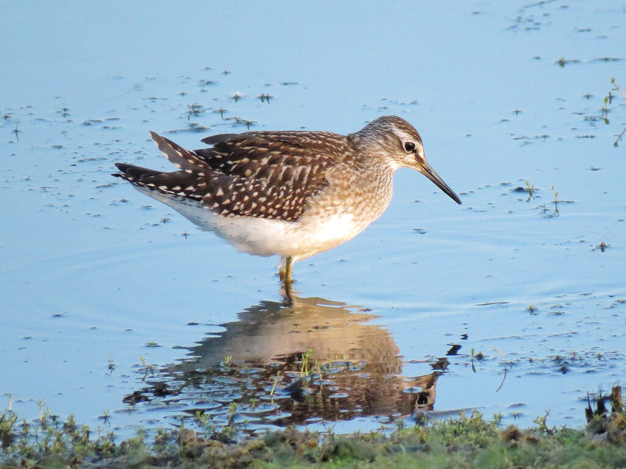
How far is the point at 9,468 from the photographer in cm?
501

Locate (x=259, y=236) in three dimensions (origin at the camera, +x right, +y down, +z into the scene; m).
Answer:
(-0.45, 0.01, 8.32)

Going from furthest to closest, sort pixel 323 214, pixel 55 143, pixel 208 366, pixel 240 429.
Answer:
pixel 55 143 > pixel 323 214 > pixel 208 366 > pixel 240 429

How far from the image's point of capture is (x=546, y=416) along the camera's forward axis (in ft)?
18.3

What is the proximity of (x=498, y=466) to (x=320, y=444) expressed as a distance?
1.07 m

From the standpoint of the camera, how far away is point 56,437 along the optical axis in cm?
556

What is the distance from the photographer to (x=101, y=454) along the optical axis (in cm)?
541

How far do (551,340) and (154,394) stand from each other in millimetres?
2848

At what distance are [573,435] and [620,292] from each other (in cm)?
297

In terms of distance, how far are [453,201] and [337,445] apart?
5183 millimetres

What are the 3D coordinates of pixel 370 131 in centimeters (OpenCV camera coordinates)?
(53, -95, 913)

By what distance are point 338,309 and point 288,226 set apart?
85 centimetres

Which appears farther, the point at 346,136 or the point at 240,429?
the point at 346,136

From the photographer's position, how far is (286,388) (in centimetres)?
651

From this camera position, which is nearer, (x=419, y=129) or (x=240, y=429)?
(x=240, y=429)

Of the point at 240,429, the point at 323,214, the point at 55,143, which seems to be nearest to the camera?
the point at 240,429

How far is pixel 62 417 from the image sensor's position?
6.23 metres

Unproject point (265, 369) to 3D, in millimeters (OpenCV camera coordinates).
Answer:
(-333, 935, 6887)

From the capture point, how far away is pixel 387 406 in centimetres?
629

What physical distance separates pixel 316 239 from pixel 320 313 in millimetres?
696

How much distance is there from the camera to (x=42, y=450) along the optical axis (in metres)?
5.45

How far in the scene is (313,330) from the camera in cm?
768
